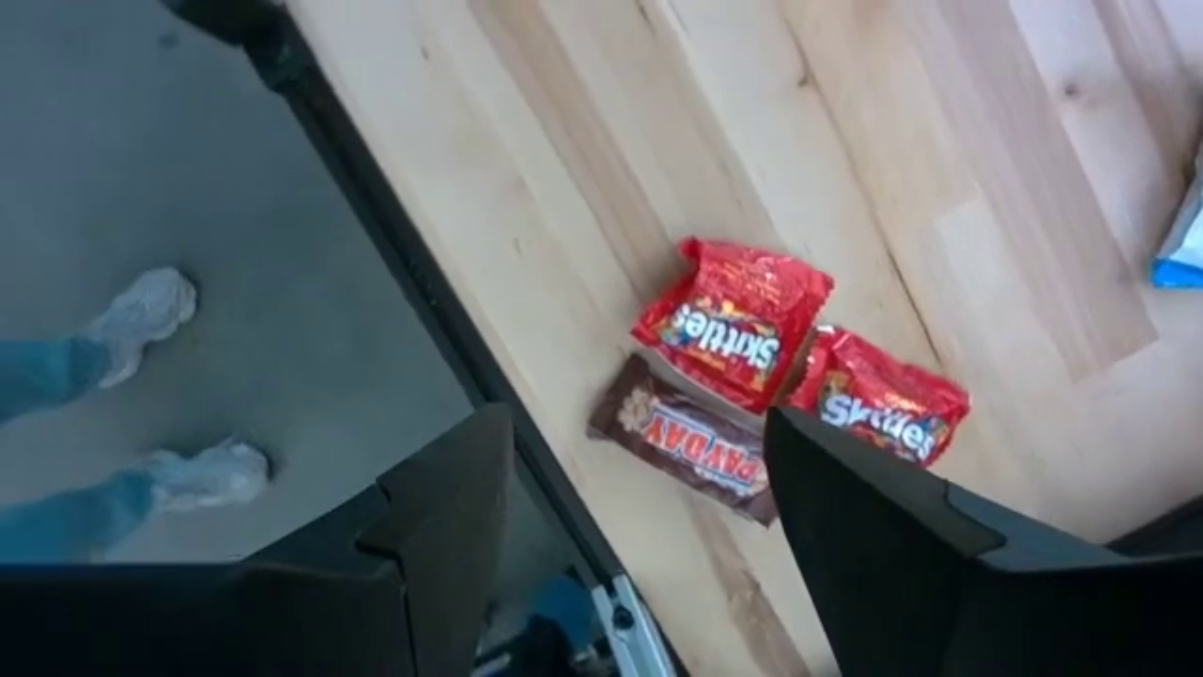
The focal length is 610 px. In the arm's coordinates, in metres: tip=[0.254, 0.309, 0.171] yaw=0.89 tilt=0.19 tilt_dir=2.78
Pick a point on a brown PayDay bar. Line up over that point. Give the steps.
Brown PayDay bar: at (673, 433)
Spot straight below the gripper: (645, 313)
Error right in the picture ≈ 0.014 m
Error up in the picture ≈ -0.051 m
Picture right, in the arm's axes = (cos(yaw), sin(yaw)) = (cos(0.89), sin(0.89)) = (0.629, 0.777)
Picture up, in the arm's axes = (-sin(yaw), cos(yaw)) = (-0.777, 0.629)
Move = error right · picture right + error up · picture up = 0.014 · (0.629, 0.777) + (-0.051) · (-0.777, 0.629) = (0.048, -0.021) m
Target = tip + move = (0.254, 0.309) + (0.048, -0.021) = (0.302, 0.288) m
Distance to move = √(0.048² + (-0.021)²) = 0.052 m
Lined up before the move (within 0.02 m)? 0.052 ≥ 0.02, so no
